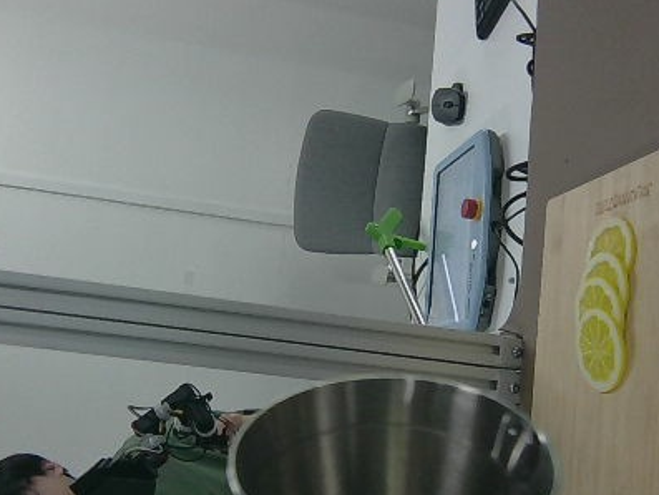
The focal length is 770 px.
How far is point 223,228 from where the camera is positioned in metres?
2.619

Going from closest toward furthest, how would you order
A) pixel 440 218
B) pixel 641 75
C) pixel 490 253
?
1. pixel 641 75
2. pixel 490 253
3. pixel 440 218

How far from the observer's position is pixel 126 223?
256.2 cm

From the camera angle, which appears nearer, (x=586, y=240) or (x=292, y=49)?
(x=586, y=240)

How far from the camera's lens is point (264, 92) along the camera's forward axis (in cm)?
273.4

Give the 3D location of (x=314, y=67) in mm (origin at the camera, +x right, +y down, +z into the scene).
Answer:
(-53, -638, 2785)

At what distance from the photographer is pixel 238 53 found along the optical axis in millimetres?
2740

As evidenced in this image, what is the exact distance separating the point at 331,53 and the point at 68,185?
1.022 m

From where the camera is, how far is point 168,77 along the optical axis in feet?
8.789

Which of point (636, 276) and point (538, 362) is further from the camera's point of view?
point (538, 362)

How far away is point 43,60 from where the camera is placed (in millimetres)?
2608

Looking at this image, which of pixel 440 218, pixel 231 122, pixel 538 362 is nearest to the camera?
pixel 538 362

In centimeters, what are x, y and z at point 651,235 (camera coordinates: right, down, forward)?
(21.4, -0.8, 51.5)

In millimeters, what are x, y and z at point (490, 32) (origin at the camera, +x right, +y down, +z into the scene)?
(251, -334, 1225)

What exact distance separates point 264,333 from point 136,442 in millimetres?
747

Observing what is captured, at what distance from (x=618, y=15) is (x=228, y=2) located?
7.584ft

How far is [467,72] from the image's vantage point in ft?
4.283

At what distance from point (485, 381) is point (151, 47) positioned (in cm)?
228.1

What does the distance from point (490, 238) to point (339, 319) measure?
1.414 feet

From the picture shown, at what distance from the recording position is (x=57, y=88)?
260.0 cm

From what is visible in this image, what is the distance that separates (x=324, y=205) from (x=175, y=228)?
571 mm

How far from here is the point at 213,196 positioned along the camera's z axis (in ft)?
8.635

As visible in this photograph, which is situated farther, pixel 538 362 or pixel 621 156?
pixel 538 362
